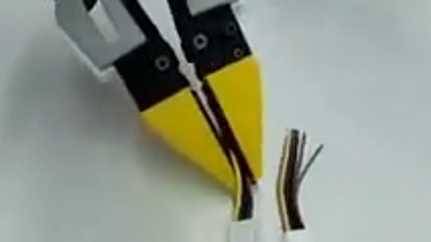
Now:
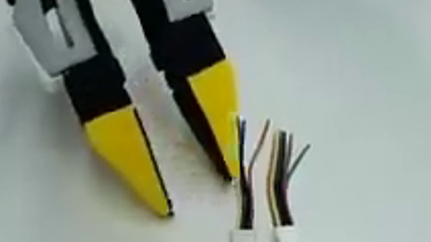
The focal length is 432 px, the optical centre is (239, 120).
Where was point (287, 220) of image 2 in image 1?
[298, 224]
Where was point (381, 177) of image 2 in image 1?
[400, 180]
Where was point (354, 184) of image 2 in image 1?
[372, 186]
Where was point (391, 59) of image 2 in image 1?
[410, 59]
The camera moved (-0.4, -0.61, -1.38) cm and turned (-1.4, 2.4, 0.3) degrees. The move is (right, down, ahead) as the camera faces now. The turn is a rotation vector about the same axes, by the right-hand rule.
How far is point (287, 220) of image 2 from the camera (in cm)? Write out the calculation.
Match in image 1: (298, 224)
Lens distortion: small
Corrected for the turn = (298, 224) rotated by (1.4, -2.4, -0.3) degrees = (280, 212)
Disparity in y = 212 − 220 = -8 px, too small to triangulate
Estimated depth ≈ 17.4 cm
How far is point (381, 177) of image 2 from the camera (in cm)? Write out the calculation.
Match in image 1: (400, 180)
Lens distortion: too large to triangulate
Estimated depth ≈ 20.6 cm
